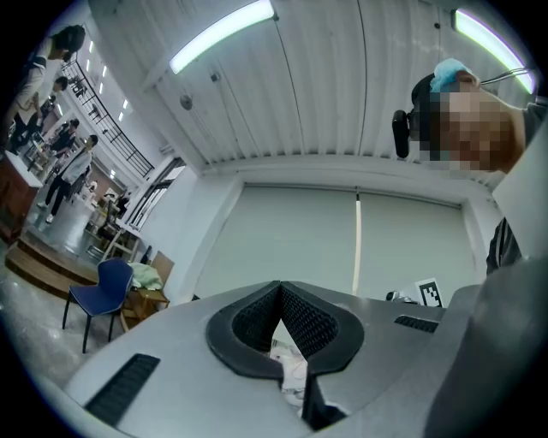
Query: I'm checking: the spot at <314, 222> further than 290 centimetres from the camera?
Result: No
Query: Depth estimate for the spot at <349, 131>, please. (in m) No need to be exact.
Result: About 1.23 metres
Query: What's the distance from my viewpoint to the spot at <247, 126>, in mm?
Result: About 1527 millimetres
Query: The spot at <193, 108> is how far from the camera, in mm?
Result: About 1368 millimetres
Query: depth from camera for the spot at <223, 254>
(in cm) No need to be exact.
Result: About 154 centimetres
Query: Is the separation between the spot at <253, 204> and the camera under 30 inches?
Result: No
